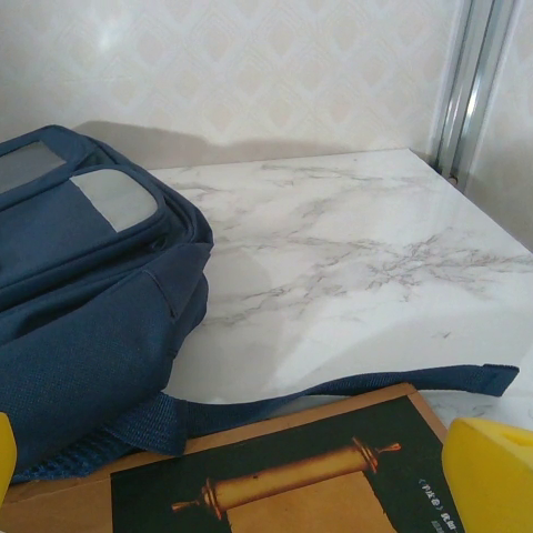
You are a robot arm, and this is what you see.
Would turning the camera to the left make the strap located at (161, 424) drift toward the edge of the frame? no
Suppose someone pokes the strap located at (161, 424) so it slides left in the picture; does it go away from the centre or toward the centre of the frame? away from the centre
With col = int(2 * x / width), which index would the bag located at (40, 283) get, column 0 or column 1? column 0
